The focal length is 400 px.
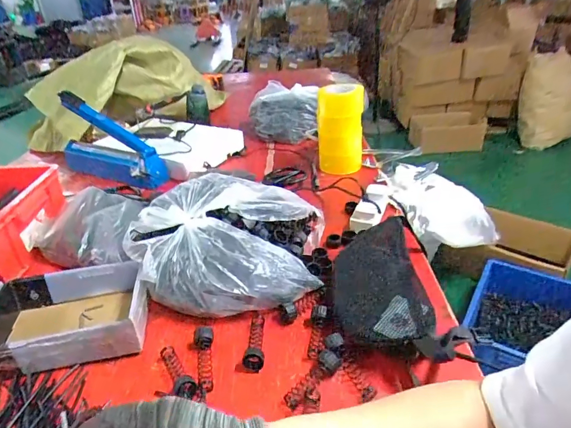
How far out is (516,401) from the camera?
0.985ft

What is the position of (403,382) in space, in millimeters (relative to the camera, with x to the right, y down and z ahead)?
(156, 225, 540)

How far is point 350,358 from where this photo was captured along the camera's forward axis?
0.57 metres

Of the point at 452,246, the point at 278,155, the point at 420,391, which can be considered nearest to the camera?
the point at 420,391

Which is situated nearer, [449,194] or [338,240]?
[338,240]

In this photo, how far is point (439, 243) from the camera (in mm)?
1648

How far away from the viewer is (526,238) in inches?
70.56

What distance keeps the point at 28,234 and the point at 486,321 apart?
1.58 metres

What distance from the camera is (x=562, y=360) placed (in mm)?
284

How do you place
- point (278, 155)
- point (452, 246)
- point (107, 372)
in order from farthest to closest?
1. point (452, 246)
2. point (278, 155)
3. point (107, 372)

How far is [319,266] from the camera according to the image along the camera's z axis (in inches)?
29.07

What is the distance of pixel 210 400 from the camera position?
536 millimetres

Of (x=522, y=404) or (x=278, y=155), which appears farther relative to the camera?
(x=278, y=155)

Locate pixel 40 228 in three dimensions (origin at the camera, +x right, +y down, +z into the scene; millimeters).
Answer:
(-542, 32, 839)

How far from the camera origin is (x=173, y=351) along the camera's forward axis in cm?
59.9

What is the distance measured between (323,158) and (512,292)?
106.8cm

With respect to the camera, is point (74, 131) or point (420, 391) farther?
point (74, 131)

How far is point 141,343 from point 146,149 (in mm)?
624

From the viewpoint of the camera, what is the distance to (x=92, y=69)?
1.26m

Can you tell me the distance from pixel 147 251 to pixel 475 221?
135.4 centimetres

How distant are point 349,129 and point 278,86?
0.36 meters

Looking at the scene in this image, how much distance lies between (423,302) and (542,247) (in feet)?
5.00

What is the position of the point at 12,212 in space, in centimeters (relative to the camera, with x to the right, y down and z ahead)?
(-55.6, -0.3, 76.8)
